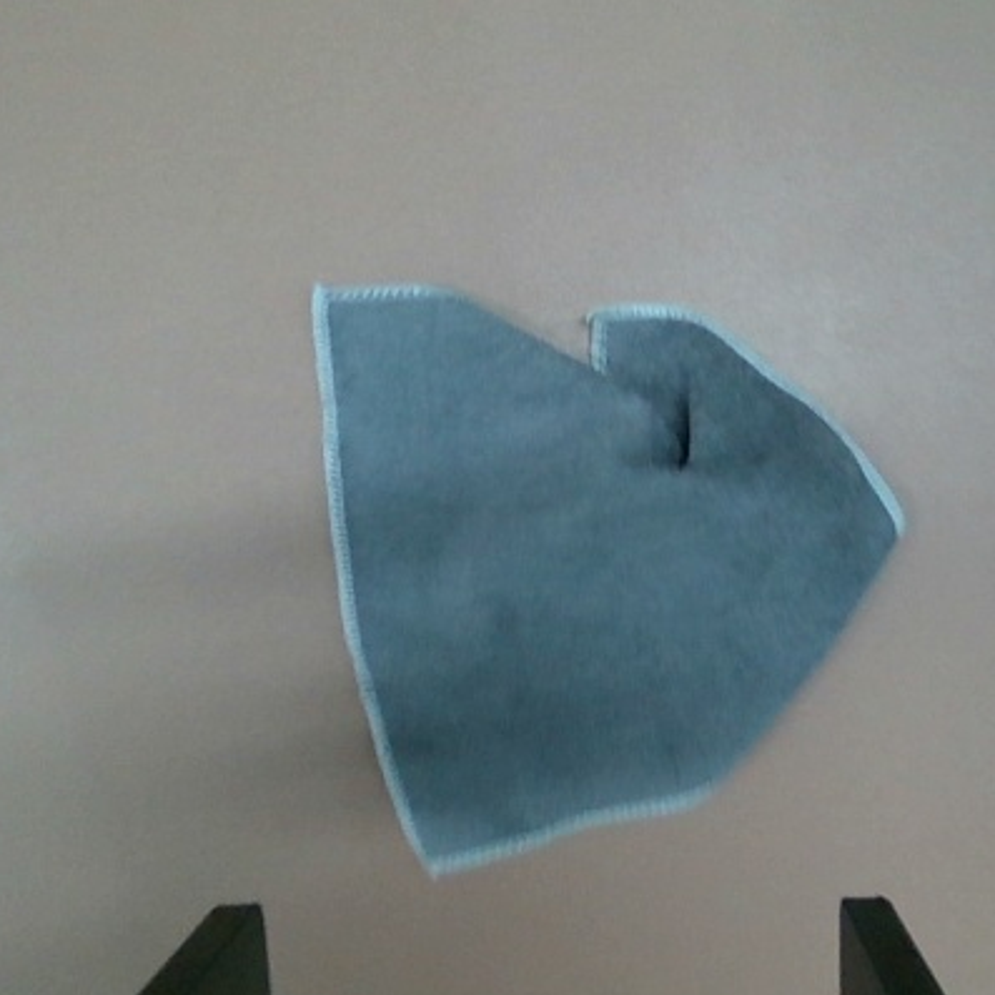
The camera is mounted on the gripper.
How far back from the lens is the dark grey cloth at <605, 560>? 390 millimeters.
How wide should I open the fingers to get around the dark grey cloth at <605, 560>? 226 millimeters.
